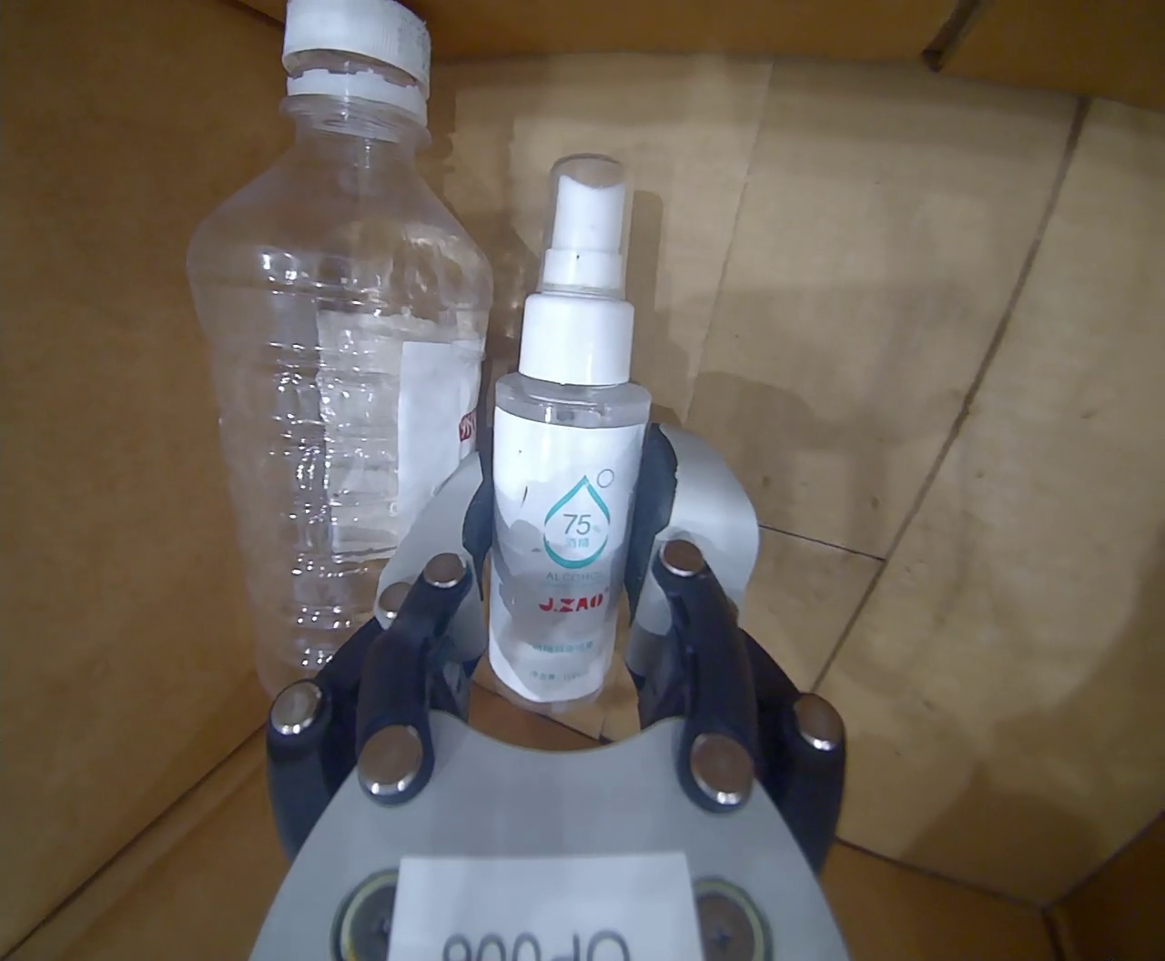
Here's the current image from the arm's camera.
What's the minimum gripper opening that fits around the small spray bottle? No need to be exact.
36 mm

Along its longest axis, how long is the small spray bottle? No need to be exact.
137 mm

